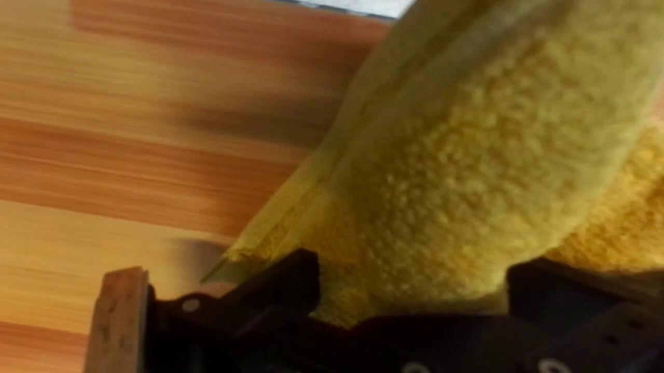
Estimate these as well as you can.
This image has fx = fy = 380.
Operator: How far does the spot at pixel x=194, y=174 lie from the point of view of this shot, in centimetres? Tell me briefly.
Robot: Relative to the camera, the spot at pixel x=194, y=174 sits at a depth of 12.3 cm.
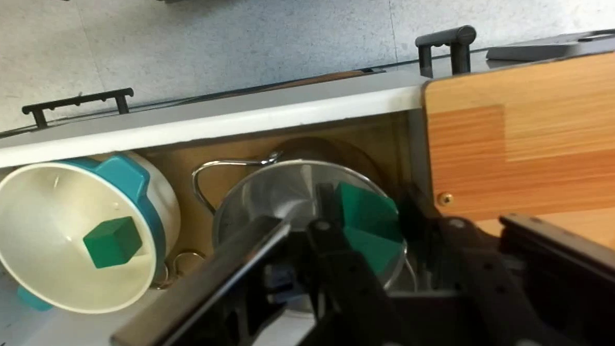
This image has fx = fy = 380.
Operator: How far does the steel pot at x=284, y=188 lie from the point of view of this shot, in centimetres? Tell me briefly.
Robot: Relative to the camera, the steel pot at x=284, y=188 sits at a depth of 25.0 cm.
